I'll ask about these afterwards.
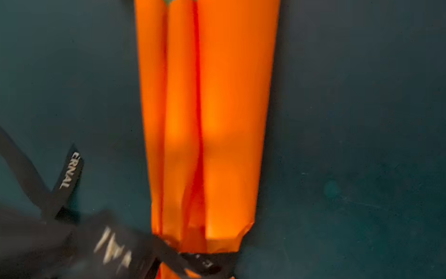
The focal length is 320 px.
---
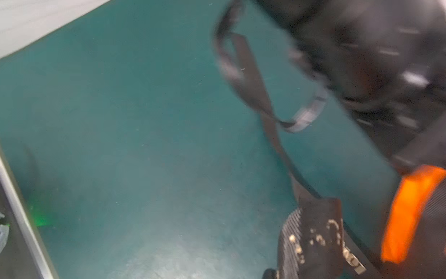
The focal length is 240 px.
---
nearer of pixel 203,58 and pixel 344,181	pixel 344,181
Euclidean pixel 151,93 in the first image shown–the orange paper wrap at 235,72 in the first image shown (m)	0.085
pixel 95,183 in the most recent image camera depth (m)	0.349
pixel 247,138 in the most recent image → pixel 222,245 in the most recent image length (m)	0.131
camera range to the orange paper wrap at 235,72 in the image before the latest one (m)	0.304
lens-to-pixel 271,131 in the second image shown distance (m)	0.330
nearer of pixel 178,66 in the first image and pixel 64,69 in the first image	pixel 178,66 in the first image
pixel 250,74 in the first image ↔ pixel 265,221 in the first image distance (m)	0.128
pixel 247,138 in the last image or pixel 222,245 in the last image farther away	pixel 247,138 in the last image
